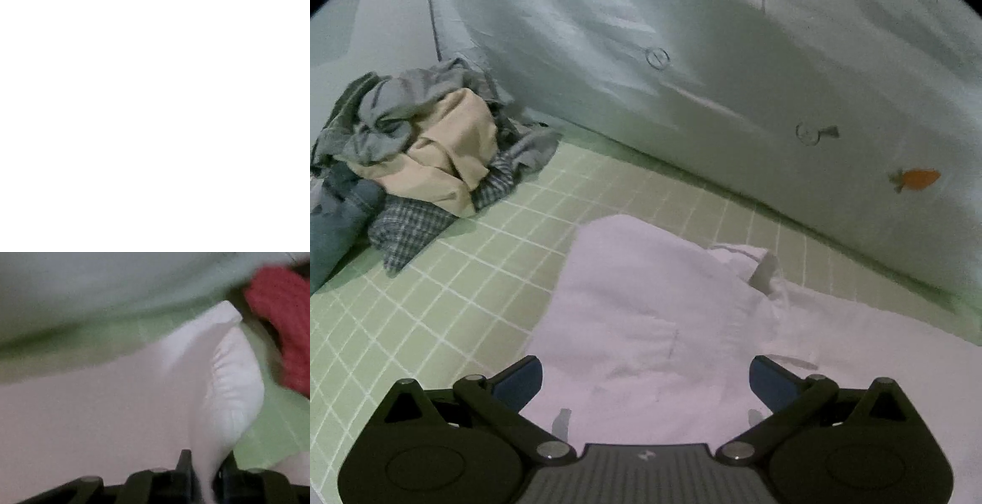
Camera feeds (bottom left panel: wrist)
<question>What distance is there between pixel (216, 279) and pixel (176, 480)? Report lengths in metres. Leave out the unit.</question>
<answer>0.349</answer>
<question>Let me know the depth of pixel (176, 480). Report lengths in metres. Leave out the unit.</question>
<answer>0.098</answer>
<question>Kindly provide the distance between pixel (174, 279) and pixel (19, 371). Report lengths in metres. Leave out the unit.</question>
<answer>0.218</answer>
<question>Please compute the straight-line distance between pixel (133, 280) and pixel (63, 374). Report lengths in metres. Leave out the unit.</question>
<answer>0.133</answer>
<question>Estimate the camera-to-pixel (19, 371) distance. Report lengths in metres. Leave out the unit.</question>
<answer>0.355</answer>
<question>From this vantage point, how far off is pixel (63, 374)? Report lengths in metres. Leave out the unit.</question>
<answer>0.345</answer>
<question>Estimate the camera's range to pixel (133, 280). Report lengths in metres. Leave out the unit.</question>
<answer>0.360</answer>
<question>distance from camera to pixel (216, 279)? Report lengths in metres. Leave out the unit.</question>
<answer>0.398</answer>
